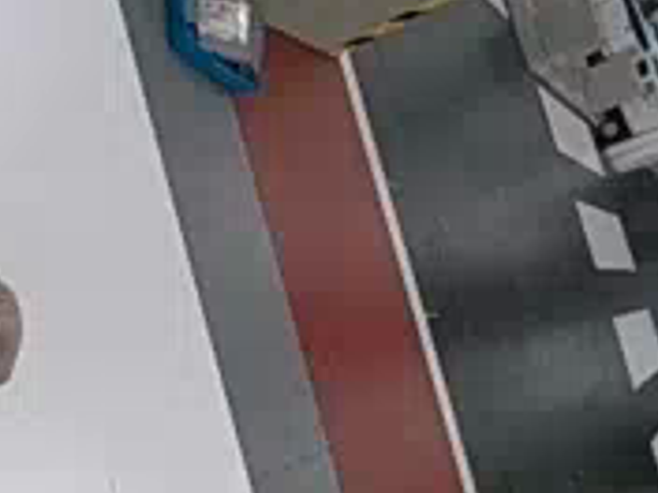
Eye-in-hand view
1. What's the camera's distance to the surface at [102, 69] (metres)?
Roughly 0.470m.
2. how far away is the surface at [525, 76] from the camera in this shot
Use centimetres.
Somewhere near 637.6cm.
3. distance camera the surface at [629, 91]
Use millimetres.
That's 8224mm.
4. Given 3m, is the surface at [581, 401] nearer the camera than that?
Nope.
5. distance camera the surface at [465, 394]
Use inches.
Roughly 124.6in from the viewpoint.
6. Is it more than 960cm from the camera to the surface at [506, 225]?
Nope.
